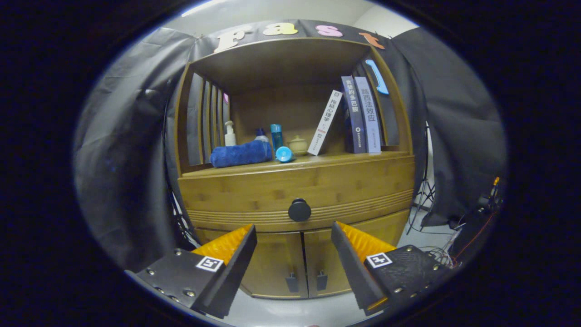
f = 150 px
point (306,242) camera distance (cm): 28.4
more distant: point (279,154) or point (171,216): point (171,216)
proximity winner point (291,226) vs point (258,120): point (291,226)
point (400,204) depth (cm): 26.3
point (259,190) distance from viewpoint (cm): 26.2
